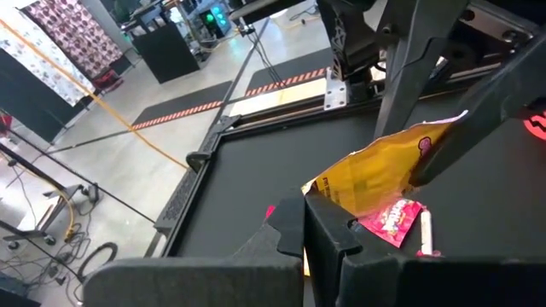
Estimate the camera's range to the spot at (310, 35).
around 10.3 ft
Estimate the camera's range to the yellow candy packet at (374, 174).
around 0.4 ft
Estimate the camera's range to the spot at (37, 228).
around 7.6 ft
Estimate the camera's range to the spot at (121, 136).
around 11.2 ft
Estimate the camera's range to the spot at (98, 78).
around 16.3 ft
